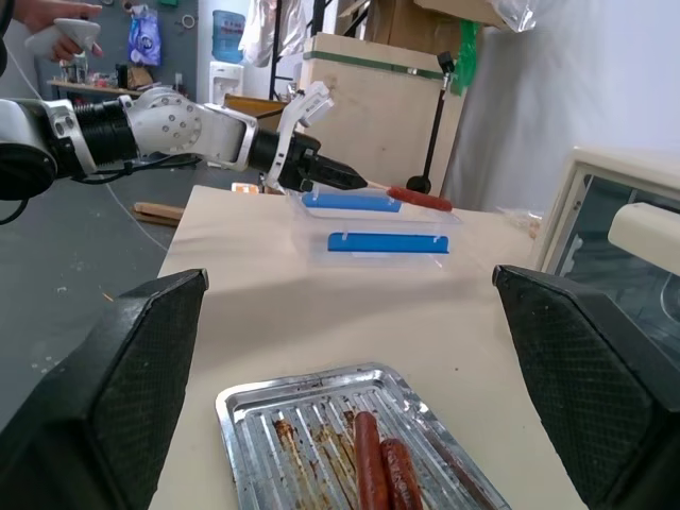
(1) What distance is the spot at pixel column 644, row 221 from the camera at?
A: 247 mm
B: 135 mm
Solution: A
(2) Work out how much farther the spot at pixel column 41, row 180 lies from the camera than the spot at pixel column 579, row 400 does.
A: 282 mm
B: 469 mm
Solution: A
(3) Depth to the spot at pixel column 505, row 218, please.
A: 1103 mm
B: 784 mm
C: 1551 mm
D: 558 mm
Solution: B
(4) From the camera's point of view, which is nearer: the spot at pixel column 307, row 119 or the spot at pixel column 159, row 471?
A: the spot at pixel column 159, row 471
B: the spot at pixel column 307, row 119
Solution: A
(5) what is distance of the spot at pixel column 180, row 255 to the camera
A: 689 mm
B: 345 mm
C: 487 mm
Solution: C
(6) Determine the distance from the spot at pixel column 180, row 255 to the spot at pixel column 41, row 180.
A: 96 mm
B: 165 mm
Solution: B
